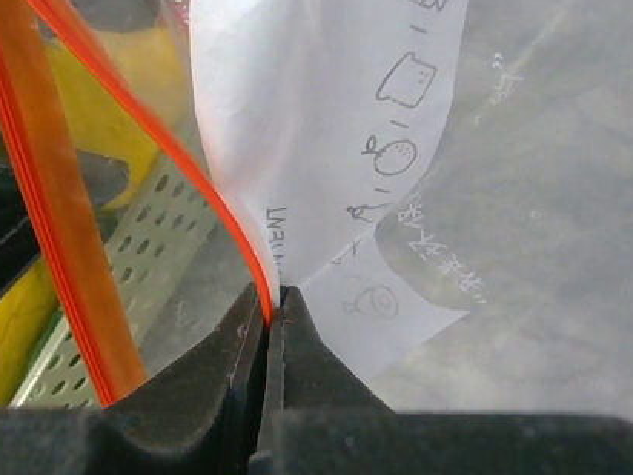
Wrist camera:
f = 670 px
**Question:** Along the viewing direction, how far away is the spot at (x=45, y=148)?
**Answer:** 13.0 centimetres

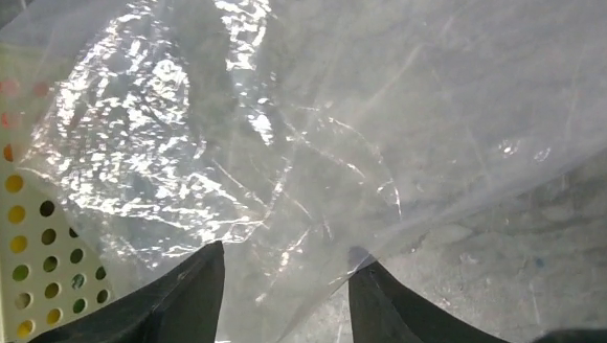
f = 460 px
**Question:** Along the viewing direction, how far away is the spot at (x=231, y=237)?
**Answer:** 22.6 centimetres

